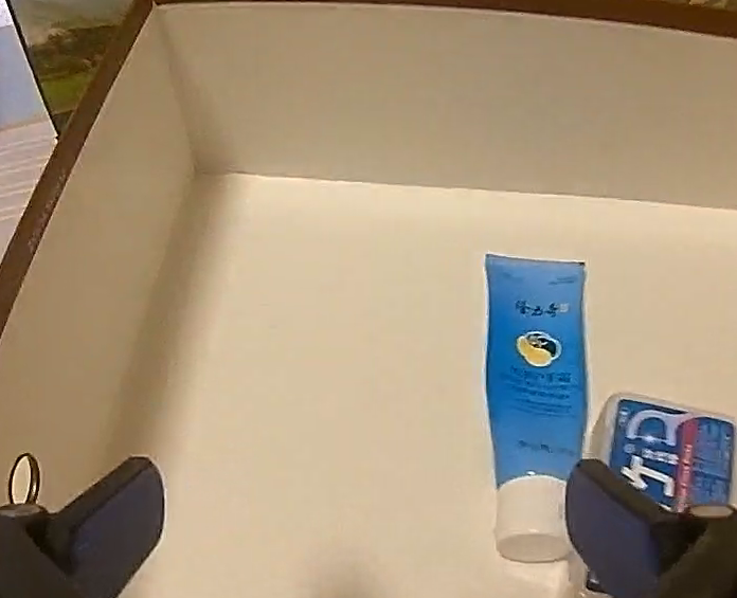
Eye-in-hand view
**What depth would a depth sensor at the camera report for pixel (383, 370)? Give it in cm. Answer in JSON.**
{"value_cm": 32.5}

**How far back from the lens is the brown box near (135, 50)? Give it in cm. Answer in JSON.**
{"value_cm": 29.1}

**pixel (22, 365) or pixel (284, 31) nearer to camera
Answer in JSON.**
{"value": "pixel (22, 365)"}

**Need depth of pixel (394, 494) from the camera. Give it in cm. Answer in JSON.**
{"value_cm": 29.4}

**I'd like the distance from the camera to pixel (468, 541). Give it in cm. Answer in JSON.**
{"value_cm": 28.2}

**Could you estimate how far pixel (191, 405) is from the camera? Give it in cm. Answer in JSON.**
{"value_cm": 31.9}

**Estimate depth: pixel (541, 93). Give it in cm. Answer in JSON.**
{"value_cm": 32.6}

